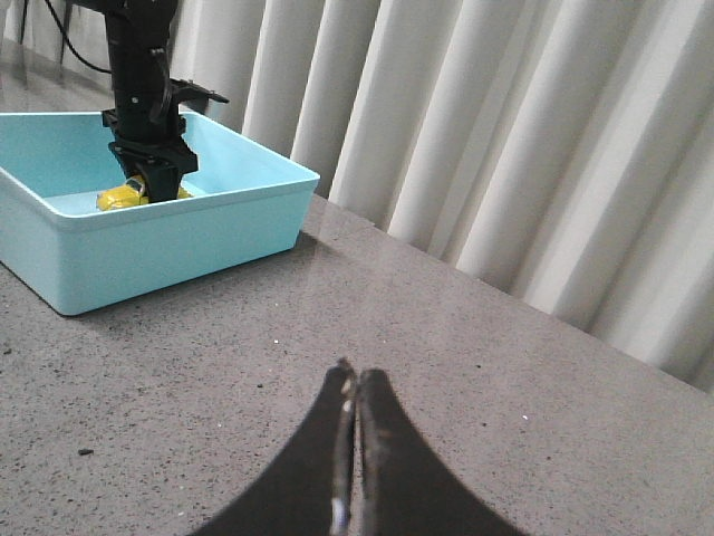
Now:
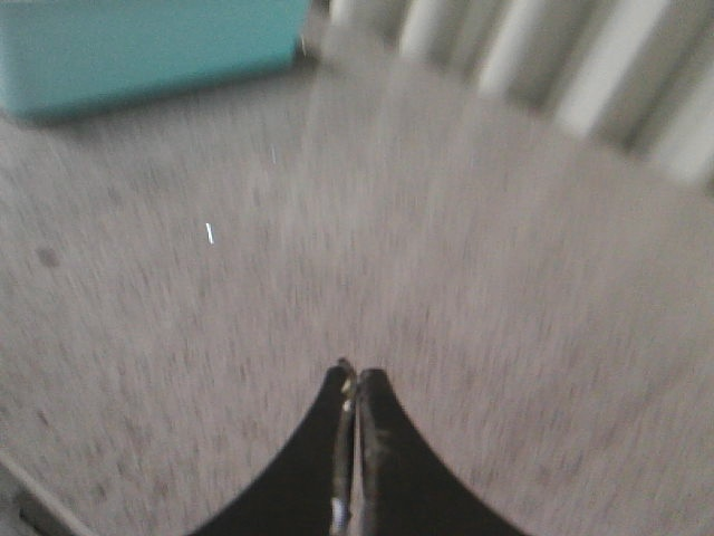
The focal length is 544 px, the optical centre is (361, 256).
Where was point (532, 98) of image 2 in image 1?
[503, 277]
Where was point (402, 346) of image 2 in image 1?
hidden
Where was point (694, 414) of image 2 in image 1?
out of view
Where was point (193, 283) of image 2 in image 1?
[203, 471]
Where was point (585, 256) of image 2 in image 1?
[547, 437]
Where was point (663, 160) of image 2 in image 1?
[620, 336]
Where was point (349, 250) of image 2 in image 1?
hidden
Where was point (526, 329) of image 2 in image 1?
hidden
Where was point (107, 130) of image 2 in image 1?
[137, 322]
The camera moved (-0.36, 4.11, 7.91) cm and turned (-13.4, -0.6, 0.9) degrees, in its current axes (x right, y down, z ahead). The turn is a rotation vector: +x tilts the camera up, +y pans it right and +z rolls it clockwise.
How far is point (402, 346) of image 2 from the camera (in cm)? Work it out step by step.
Same point in image 1: hidden, so can't triangulate
Estimated depth ≈ 31.5 cm
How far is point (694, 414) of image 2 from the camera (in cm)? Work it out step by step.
Same point in image 1: out of view, so can't triangulate
Estimated depth ≈ 33.3 cm
